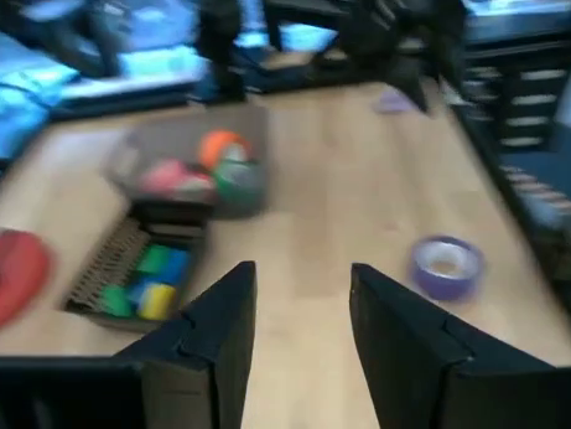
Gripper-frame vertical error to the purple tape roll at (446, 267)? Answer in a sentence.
The gripper's vertical error to the purple tape roll at (446, 267), expressed in its own frame, is 0.131 meters down.
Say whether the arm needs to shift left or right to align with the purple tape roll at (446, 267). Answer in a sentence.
The lateral correction needed for the purple tape roll at (446, 267) is to the right.
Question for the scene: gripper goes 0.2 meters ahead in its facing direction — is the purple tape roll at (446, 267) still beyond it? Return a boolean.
True
